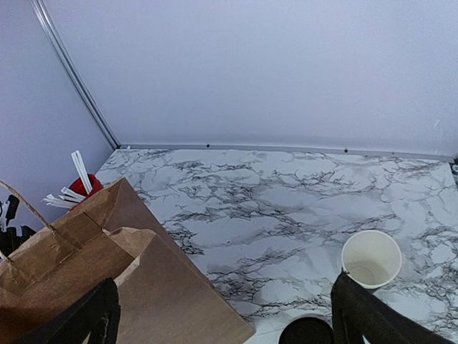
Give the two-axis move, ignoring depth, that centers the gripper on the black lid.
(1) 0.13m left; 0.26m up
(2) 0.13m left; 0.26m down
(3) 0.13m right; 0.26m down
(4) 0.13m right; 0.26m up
3
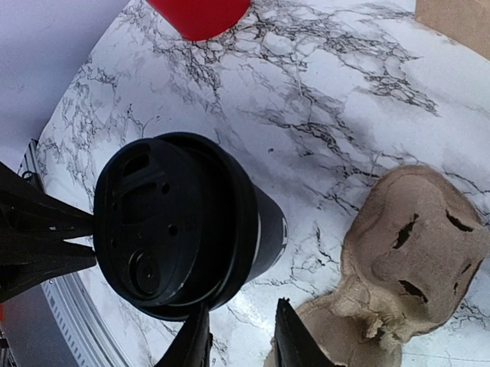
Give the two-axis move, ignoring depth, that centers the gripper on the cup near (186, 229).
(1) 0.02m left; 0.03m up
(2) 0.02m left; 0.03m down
1
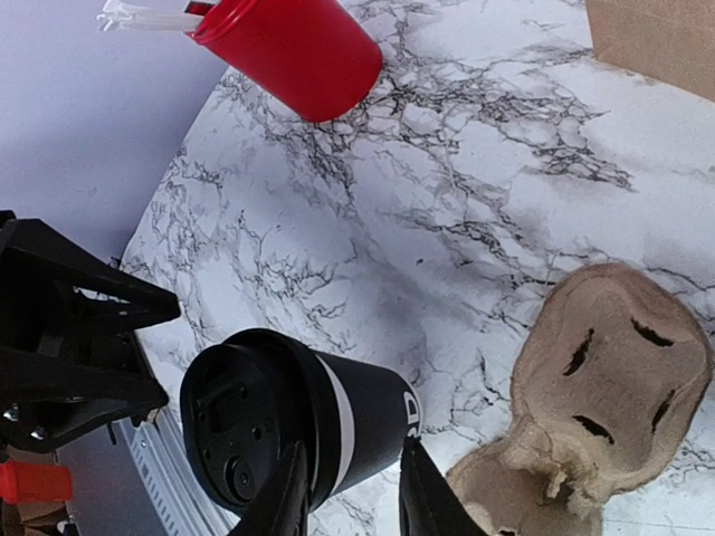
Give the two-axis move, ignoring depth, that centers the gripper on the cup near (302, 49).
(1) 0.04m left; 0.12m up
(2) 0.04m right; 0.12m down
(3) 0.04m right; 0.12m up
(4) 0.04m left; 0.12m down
1
